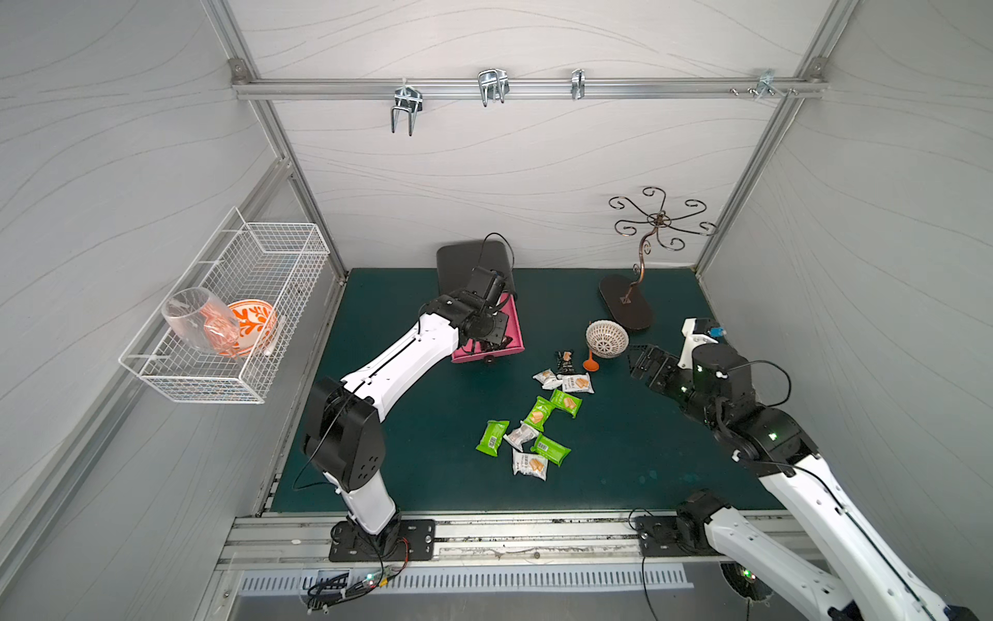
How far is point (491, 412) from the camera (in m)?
0.939
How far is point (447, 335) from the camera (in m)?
0.581
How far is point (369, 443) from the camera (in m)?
0.459
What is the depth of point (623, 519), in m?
0.791
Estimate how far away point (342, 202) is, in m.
1.078
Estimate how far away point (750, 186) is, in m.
1.018
